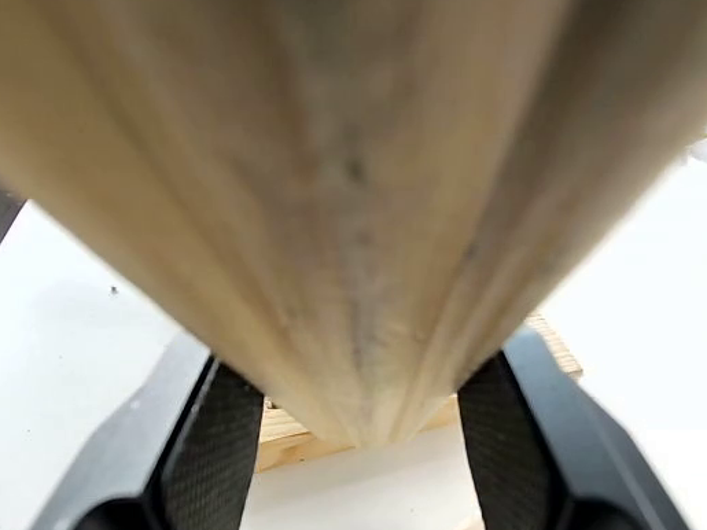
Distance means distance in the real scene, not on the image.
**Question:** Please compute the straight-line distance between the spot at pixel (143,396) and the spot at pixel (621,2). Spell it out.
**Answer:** Three inches

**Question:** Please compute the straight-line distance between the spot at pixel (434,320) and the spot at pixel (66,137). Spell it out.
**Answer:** Two inches

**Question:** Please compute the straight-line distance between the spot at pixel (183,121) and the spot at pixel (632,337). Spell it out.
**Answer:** Fourteen inches

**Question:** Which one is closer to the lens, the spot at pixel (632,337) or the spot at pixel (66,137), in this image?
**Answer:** The spot at pixel (66,137)

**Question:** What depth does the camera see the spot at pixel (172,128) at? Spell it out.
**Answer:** Two inches

